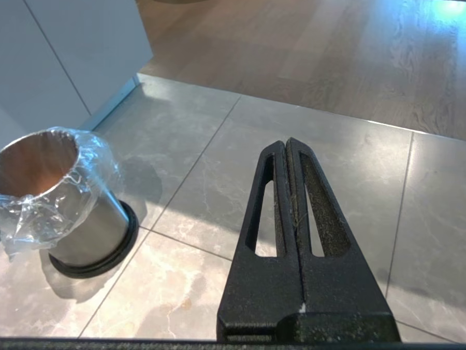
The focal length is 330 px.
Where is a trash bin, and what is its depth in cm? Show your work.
Location: (90, 229)
Edges: (30, 134), (87, 276)
Apparent size = sqrt((87 - 30)**2 + (276 - 134)**2) = 153 px
Physical size ~ 33.0 cm
Depth = focal length * physical size / apparent size = 330 * 33.0 / 153 = 71.2 cm
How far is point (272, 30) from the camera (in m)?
1.364
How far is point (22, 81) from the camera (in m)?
0.750
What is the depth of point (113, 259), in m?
0.754
